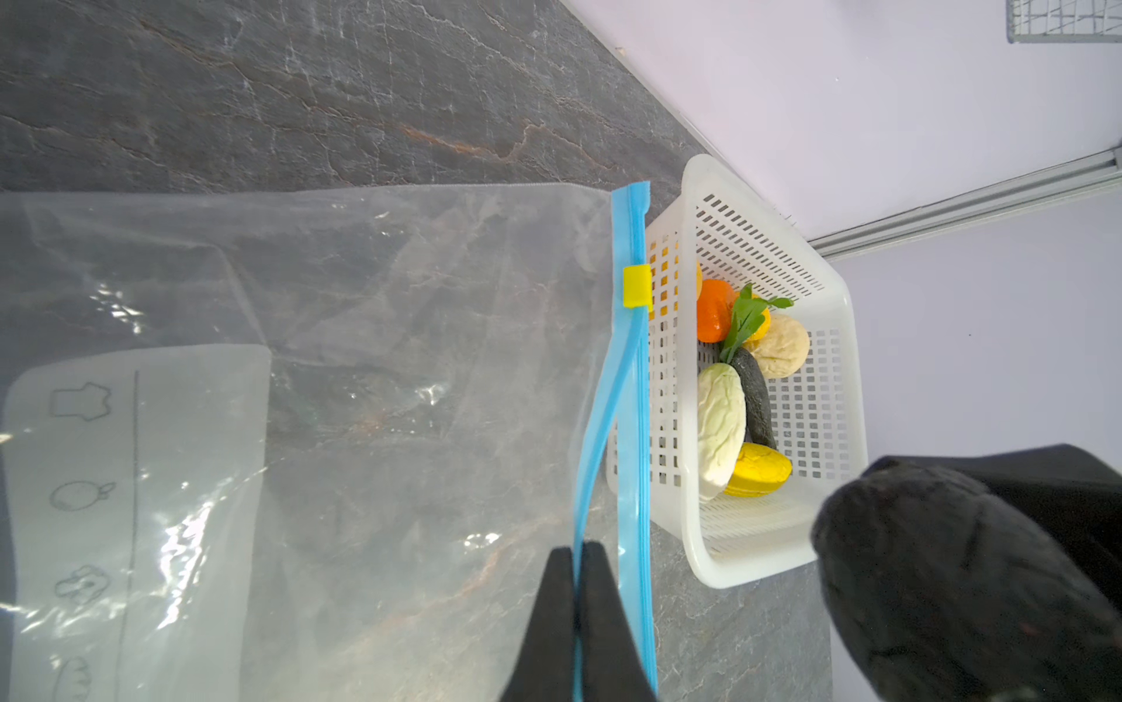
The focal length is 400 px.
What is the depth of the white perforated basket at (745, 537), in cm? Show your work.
Physical size ≈ 26.7 cm
Opposite edges: (754, 193), (760, 577)
Size in the image = √((760 − 754)² + (577 − 193)²) = 384 px
Depth = focal length × physical size ÷ size in the image = 400 × 26.7 ÷ 384 = 27.8 cm
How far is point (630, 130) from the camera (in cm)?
40.4
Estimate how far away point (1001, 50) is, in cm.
40.6
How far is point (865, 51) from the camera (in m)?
0.419
